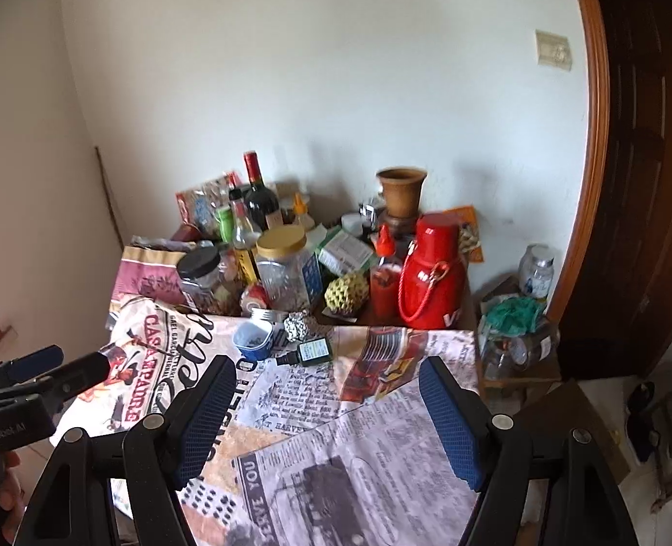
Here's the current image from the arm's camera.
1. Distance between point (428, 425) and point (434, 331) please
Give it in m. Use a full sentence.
Going straight from point (428, 425) to point (434, 331) covers 0.146 m.
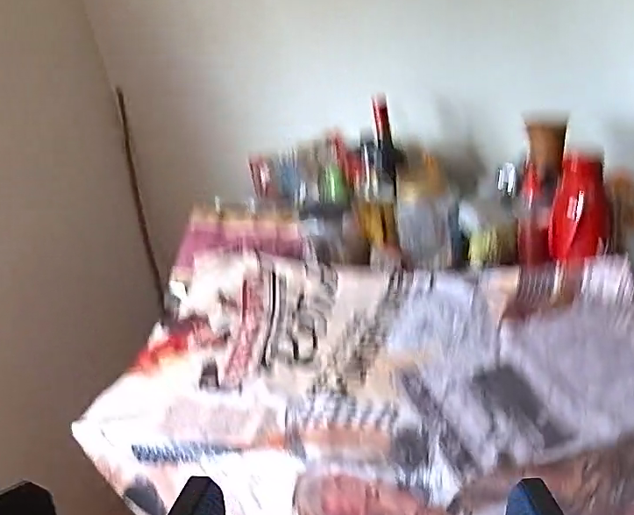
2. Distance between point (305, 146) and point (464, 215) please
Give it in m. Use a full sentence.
Going straight from point (305, 146) to point (464, 215) covers 0.443 m.
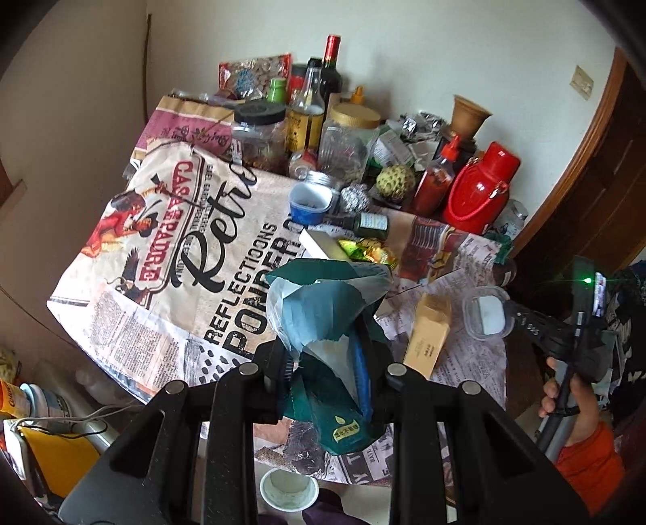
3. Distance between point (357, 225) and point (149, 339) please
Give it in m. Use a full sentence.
Going straight from point (357, 225) to point (149, 339) covers 0.334 m.
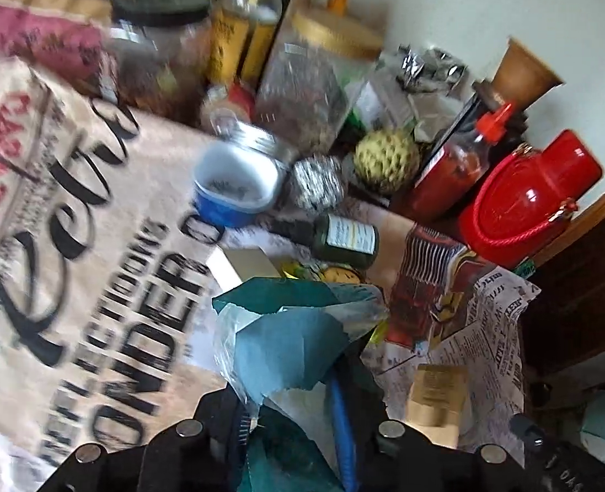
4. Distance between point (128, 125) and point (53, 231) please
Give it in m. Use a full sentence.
Going straight from point (128, 125) to point (53, 231) covers 0.121 m.
